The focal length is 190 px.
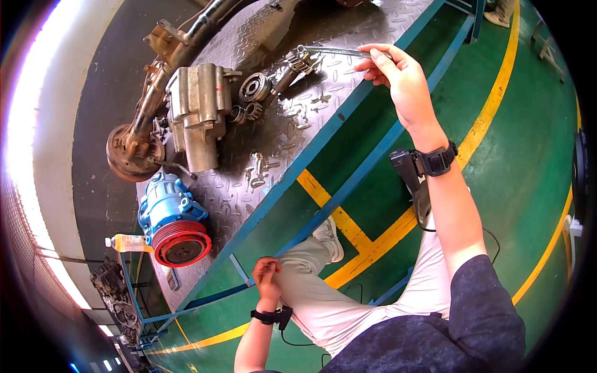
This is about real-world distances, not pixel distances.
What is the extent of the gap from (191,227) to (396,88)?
38.9cm

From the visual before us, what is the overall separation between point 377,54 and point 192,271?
59.5 centimetres

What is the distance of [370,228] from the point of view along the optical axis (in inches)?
33.99

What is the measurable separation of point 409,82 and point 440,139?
84 millimetres

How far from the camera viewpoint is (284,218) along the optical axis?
114.3 centimetres

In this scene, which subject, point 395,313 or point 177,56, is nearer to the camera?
point 177,56

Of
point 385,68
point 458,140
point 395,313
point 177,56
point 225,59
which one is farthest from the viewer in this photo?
point 458,140

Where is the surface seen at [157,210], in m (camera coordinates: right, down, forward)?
(-0.293, 0.070, 0.319)

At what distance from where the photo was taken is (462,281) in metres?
0.167

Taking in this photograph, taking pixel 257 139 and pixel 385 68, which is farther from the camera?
pixel 257 139

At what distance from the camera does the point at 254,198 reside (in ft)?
1.045

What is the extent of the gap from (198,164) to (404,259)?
0.889m

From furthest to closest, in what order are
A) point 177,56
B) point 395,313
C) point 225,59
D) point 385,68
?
point 225,59, point 395,313, point 177,56, point 385,68

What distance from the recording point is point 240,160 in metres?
0.354

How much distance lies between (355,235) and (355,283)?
26.4 cm

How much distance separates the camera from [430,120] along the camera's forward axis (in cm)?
18.5

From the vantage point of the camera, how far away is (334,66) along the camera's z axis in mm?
278

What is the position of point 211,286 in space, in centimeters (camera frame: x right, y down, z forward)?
(-82.3, 106.5, 149.9)

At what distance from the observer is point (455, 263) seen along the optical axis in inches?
8.11

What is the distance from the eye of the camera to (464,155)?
658mm

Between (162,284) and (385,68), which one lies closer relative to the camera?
(385,68)

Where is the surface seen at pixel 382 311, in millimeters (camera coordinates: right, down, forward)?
(242, 381, 402)

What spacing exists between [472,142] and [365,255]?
2.670 feet
